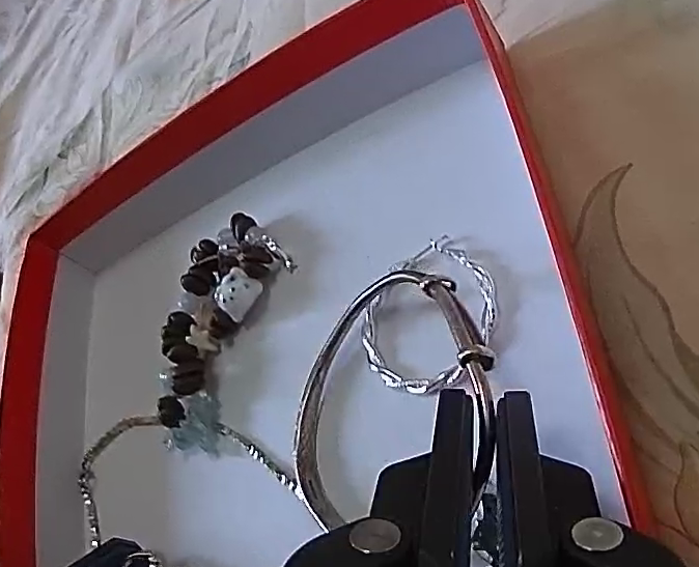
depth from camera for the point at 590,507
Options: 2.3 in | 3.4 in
3.4 in
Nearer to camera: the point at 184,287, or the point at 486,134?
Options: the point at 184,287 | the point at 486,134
the point at 486,134
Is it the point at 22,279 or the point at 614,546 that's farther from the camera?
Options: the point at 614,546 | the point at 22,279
the point at 22,279
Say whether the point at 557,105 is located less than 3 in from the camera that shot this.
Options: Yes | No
No
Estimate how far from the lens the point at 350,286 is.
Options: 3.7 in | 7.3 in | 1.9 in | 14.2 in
7.3 in
